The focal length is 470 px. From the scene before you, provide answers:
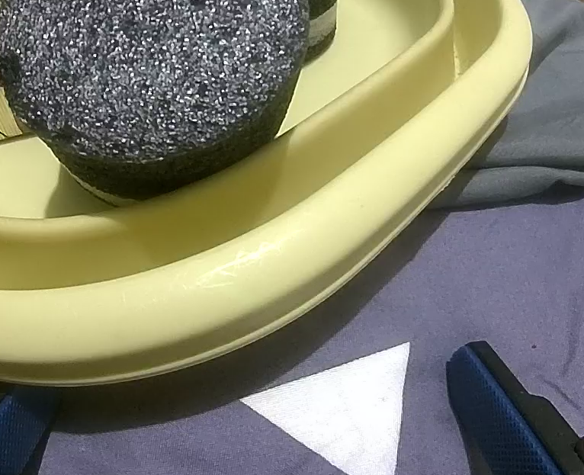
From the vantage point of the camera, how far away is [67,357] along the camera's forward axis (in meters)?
0.059

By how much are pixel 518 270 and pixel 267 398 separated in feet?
0.230

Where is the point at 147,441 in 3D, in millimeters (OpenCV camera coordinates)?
(-27, 39, 82)

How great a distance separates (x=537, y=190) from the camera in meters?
0.127

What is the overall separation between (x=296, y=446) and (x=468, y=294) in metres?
0.053

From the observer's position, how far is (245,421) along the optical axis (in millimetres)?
87

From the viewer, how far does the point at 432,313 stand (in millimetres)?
103

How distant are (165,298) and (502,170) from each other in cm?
10.3

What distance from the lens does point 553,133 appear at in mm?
141

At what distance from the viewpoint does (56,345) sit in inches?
2.31

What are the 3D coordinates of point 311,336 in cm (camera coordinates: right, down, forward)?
(0.4, 2.0, 9.7)

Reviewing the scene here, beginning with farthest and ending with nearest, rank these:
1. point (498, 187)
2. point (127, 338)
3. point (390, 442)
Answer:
1. point (498, 187)
2. point (390, 442)
3. point (127, 338)

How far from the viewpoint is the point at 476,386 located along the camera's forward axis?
8.2cm

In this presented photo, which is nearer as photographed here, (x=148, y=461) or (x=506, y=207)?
(x=148, y=461)

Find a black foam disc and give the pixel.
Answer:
(151, 35)

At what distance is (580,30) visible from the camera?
0.565 ft

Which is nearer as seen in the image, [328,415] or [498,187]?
[328,415]

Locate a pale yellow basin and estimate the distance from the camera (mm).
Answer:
[128, 293], 62 mm

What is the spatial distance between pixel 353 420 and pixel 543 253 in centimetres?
6.9
